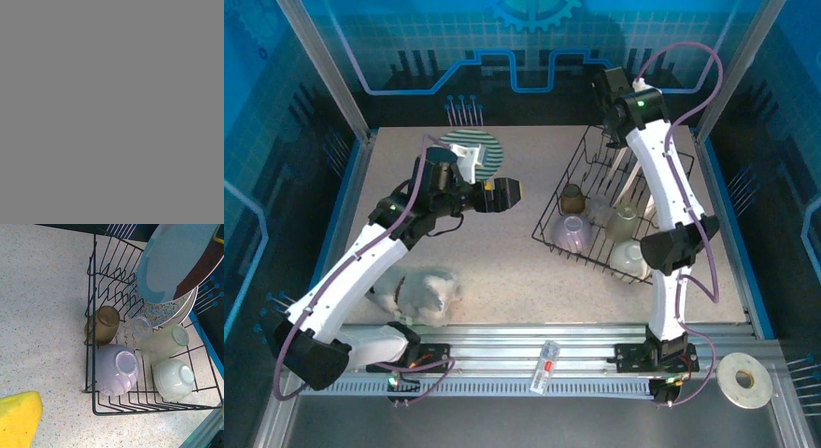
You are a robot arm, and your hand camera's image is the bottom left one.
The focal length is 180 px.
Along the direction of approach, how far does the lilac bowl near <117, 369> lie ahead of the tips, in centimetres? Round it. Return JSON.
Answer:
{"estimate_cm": 21}
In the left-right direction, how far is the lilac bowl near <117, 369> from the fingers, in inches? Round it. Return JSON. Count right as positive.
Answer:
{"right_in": -1}
